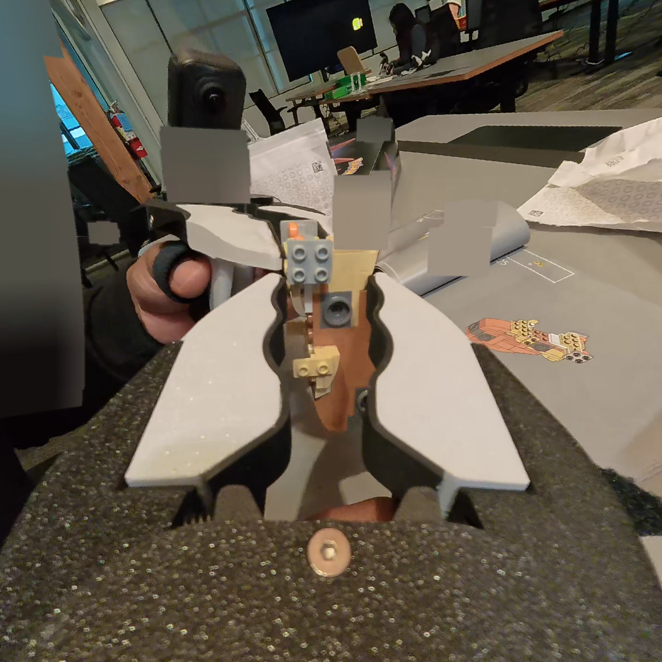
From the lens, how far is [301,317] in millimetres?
160

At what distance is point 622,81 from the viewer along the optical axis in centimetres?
303.7

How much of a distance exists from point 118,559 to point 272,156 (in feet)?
1.360

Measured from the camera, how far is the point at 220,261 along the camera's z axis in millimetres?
161

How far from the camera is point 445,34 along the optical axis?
351.7 centimetres

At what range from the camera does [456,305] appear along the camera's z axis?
29.0 centimetres

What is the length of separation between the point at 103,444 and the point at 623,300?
0.974 ft

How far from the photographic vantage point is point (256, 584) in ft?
0.162

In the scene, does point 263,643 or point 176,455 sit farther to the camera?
point 176,455

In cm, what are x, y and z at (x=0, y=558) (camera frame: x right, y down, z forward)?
(-4.7, 3.2, 5.4)

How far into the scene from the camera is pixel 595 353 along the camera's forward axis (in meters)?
0.219

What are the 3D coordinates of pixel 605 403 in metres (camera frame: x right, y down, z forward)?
(0.145, 0.037, 0.195)

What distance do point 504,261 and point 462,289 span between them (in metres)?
0.050

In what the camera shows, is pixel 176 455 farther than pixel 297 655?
Yes

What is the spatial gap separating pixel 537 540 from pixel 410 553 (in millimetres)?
21

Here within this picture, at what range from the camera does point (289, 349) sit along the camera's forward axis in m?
0.322

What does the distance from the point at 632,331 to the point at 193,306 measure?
277 mm

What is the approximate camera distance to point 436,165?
56.3cm

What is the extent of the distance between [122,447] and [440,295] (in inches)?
10.86

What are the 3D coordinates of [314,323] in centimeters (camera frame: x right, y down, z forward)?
(-0.7, -0.4, 14.6)
